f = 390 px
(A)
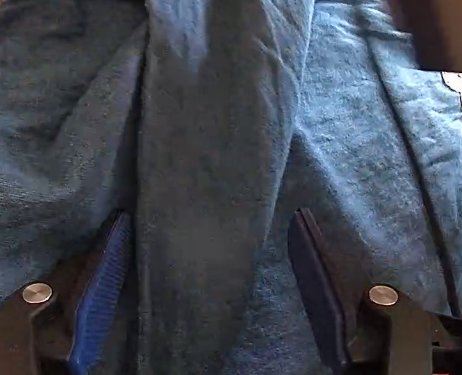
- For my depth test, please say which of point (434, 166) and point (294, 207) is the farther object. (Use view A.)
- Point (434, 166).
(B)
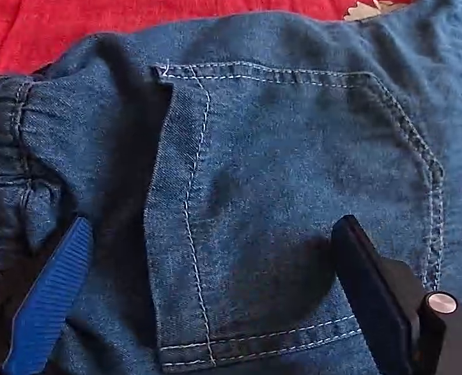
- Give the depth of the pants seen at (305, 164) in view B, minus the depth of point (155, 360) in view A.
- 36mm.
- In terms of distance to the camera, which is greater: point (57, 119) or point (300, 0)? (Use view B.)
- Point (300, 0).
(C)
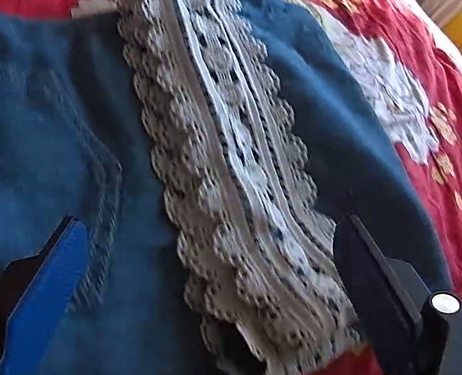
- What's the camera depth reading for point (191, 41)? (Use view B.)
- Roughly 137mm.
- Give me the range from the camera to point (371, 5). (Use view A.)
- Roughly 213mm.
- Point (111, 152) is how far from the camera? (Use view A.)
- Roughly 118mm.
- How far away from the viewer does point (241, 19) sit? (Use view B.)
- Roughly 151mm.
